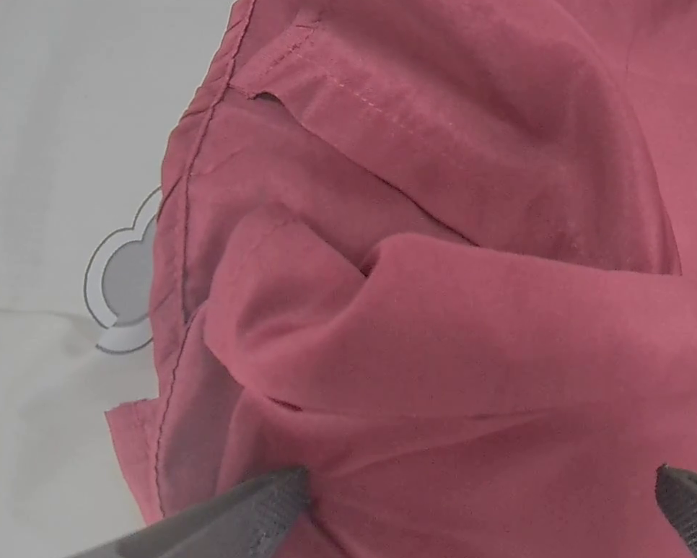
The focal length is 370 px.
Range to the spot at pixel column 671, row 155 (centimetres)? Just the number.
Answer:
9.9
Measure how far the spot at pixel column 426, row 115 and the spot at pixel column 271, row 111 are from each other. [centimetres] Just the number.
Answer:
4.1
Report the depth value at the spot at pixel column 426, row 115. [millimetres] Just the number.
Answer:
94
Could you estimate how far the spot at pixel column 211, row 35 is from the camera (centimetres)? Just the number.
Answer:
10.4
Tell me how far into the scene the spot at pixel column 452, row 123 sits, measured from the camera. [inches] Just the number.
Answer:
3.6
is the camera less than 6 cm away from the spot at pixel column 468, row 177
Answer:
no
